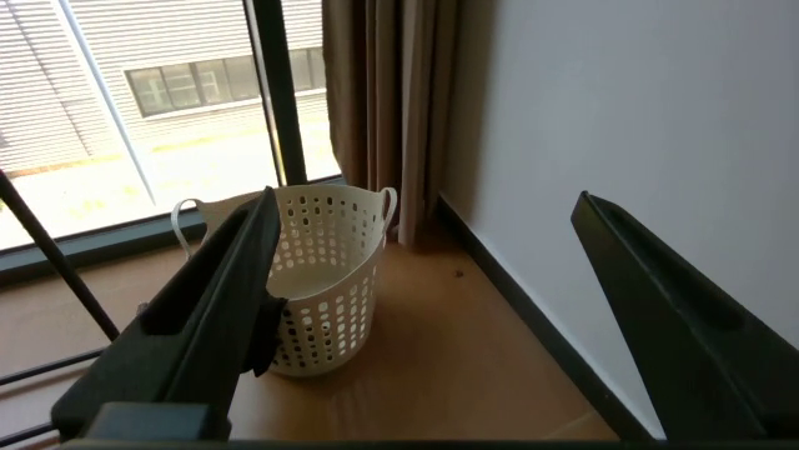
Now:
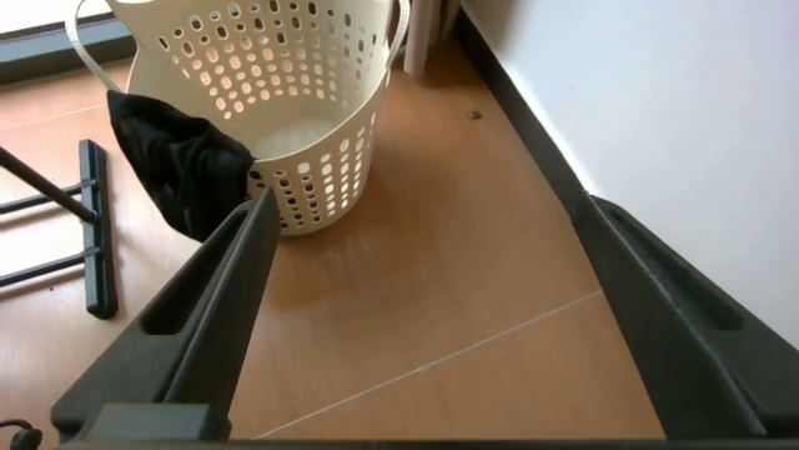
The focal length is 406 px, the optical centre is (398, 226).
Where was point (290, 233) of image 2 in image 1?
[306, 373]
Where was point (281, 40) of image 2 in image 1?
[306, 223]
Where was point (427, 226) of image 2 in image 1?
[424, 366]
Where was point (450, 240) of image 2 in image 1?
[445, 377]
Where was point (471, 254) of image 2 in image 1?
[464, 388]
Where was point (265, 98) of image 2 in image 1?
[290, 266]
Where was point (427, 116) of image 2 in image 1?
[419, 277]
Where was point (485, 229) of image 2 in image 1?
[474, 365]
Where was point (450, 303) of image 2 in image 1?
[449, 433]
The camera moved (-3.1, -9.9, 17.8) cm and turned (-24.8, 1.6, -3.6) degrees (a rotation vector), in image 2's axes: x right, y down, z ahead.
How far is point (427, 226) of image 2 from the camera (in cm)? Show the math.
Match in image 1: (424, 366)
Lens distortion: small
Without the rotation = (424, 366) rotated by (24.8, -1.6, 3.6) degrees = (408, 186)
Parallax in y = 186 - 226 = -40 px
Pixels from centre = 186 - 226 = -40 px
Depth = (focal length × move down - pixels from centre × move ahead) / parallax = (406 × (-9.9) - (-40) × 17.8) / (-40) = (-4019.4 - (-712)) / (-40) = -3307.4 / (-40) = 82.7 cm
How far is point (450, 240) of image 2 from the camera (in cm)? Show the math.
Match in image 1: (445, 377)
Lens distortion: small
Without the rotation = (445, 377) rotated by (24.8, -1.6, 3.6) degrees = (427, 197)
Parallax in y = 197 - 240 = -43 px
Pixels from centre = 197 - 226 = -29 px
Depth = (focal length × move down - pixels from centre × move ahead) / parallax = (406 × (-9.9) - (-29) × 17.8) / (-43) = (-4019.4 - (-516.2)) / (-43) = -3503.2 / (-43) = 81.5 cm
